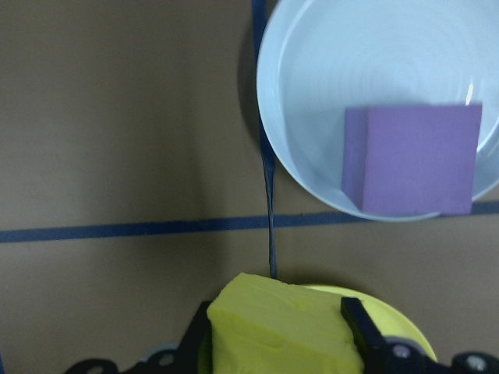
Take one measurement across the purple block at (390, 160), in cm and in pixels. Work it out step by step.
Real size ≈ 7.6 cm
Opposite edges: (344, 160), (475, 160)
Size in the image = 475 − 344 = 131 px
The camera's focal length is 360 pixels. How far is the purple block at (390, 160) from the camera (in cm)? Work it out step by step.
Depth = focal length × real size / size in the image = 360 × 7.6 / 131 = 20.9 cm
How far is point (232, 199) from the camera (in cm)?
27.3
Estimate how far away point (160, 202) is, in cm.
27.7
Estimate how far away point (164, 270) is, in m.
0.286
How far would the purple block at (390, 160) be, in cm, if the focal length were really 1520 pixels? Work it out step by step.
Depth = focal length × real size / size in the image = 1520 × 7.6 / 131 = 88.2 cm
